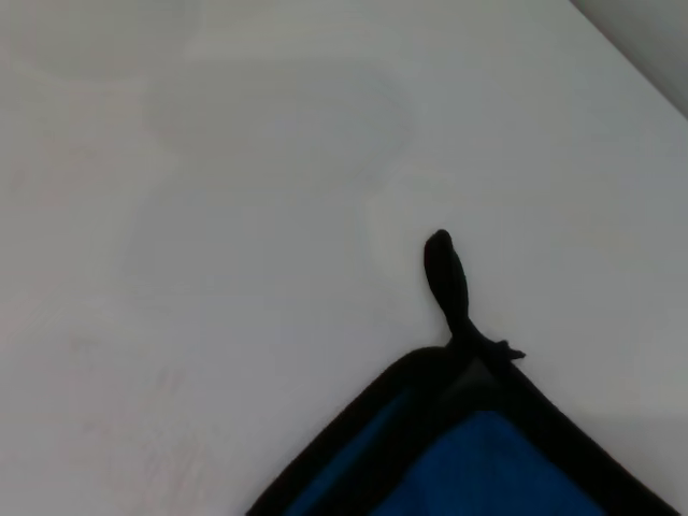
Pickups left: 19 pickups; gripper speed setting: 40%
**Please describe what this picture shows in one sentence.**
A blue fabric item with black edging and a small black loop at its corner lies on a plain whitish surface.

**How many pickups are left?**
19 pickups

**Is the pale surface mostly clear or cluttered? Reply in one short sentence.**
The surface is mostly clear.

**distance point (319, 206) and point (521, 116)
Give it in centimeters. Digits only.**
10.8

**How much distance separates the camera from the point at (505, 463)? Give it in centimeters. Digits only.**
21.5

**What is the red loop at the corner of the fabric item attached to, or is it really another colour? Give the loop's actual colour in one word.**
Black

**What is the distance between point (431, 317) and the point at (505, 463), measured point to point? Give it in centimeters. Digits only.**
5.9

